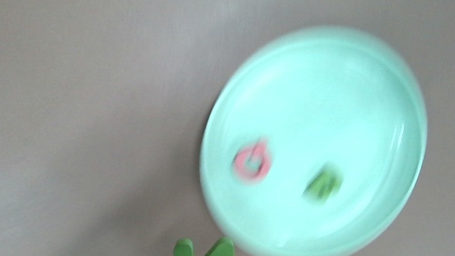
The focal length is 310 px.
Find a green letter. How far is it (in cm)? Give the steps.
Pixel: (322, 183)
Edge pixels: (311, 198), (337, 172)
Span in the image = sqrt((337 - 311)^2 + (198 - 172)^2) = 37 px
True span ≈ 3.5 cm
Depth = focal length * true span / span in the image = 310 * 3.5 / 37 = 29.3 cm
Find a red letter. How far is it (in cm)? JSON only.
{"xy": [252, 162], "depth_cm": 27.3}
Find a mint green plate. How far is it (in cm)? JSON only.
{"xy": [340, 100], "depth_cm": 26.9}
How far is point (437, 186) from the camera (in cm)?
30.9
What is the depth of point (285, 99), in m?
0.26
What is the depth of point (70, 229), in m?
0.28
